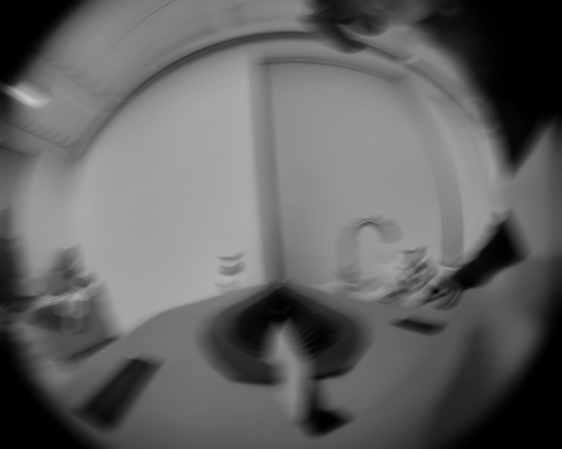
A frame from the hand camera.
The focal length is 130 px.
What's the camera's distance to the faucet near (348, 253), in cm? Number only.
36.8
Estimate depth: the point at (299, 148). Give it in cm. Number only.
66.5
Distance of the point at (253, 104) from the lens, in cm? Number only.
51.8
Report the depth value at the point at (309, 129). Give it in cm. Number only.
67.7
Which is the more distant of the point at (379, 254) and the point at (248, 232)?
point at (379, 254)
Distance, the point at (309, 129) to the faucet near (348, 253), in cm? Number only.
71.1
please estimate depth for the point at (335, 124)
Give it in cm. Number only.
67.9
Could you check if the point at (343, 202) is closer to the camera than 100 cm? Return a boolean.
True
